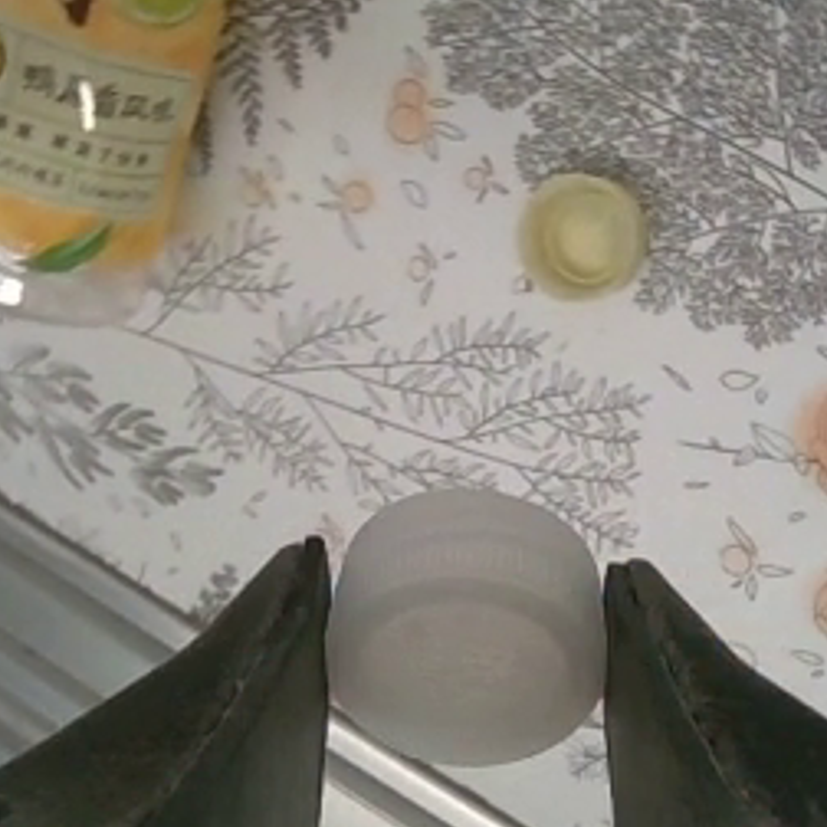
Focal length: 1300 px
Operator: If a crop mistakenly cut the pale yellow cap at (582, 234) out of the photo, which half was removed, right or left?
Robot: right
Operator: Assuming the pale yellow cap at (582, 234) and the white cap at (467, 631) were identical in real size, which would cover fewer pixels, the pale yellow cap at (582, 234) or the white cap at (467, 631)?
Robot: the pale yellow cap
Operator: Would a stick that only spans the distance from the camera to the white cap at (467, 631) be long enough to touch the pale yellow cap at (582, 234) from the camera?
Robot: no
